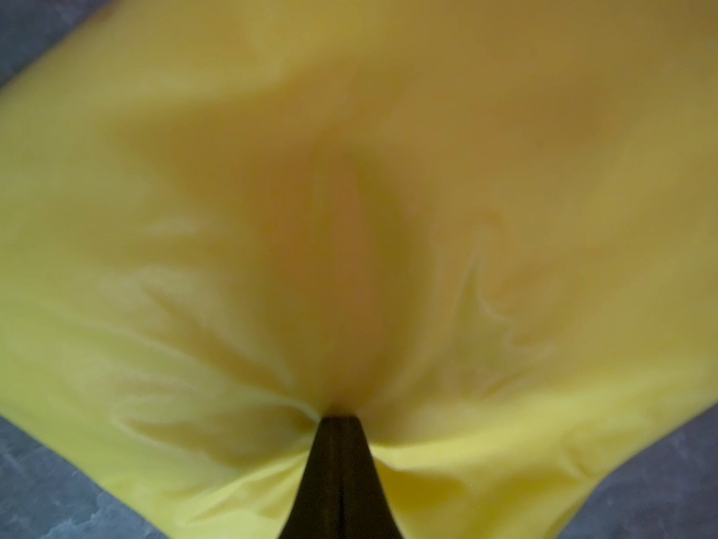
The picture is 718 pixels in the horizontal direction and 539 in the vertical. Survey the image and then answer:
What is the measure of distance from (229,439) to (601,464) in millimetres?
140

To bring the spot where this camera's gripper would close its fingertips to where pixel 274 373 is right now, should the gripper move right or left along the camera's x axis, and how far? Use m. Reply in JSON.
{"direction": "left", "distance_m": 0.019}

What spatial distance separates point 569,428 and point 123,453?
151 millimetres

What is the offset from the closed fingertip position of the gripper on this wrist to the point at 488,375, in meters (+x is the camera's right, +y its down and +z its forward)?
(0.049, -0.017, 0.007)

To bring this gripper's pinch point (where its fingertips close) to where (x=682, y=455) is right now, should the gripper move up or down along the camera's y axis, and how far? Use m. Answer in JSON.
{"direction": "down", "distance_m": 0.021}

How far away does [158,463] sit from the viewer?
0.092m

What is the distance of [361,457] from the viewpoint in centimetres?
7.6

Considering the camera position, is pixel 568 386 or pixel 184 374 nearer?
pixel 184 374

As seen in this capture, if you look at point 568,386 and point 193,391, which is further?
point 568,386

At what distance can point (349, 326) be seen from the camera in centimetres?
9.1

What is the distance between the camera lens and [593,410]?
0.376ft

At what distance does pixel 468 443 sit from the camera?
109 mm

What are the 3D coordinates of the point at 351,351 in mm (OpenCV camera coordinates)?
(-3, 23, 93)

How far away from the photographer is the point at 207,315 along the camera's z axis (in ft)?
0.272

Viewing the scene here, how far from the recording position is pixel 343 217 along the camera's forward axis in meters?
0.084

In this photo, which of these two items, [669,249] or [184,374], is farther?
[669,249]

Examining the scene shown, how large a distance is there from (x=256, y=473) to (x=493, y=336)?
8.7 centimetres

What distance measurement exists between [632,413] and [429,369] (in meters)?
0.083

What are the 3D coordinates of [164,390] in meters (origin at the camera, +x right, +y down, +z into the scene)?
(-0.057, 0.033, 0.085)

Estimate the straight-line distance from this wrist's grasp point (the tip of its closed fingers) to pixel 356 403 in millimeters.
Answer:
12

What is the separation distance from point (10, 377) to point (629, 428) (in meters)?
0.206

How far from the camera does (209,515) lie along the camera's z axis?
99 mm

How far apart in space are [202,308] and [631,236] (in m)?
0.134

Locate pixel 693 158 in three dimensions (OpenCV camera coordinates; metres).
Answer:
(0.102, -0.032, 0.100)

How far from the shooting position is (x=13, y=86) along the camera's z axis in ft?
0.216
